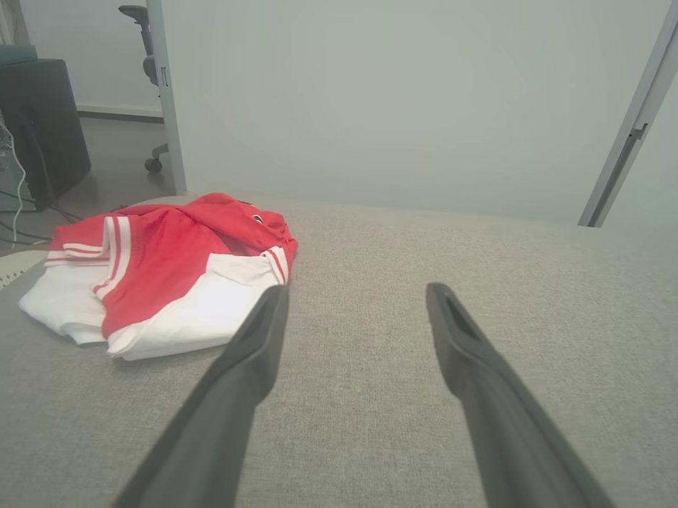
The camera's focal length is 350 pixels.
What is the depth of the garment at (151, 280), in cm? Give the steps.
Physical span ≈ 21.8 cm
Opposite edges: (20, 302), (293, 257)
Apparent span = sqrt((293 - 20)^2 + (302 - 257)^2) = 277 px
Distance from the camera = focal length * physical span / apparent span = 350 * 21.8 / 277 = 27.5 cm
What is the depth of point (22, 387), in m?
0.21
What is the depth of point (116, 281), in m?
0.28
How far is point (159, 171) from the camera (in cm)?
159.8
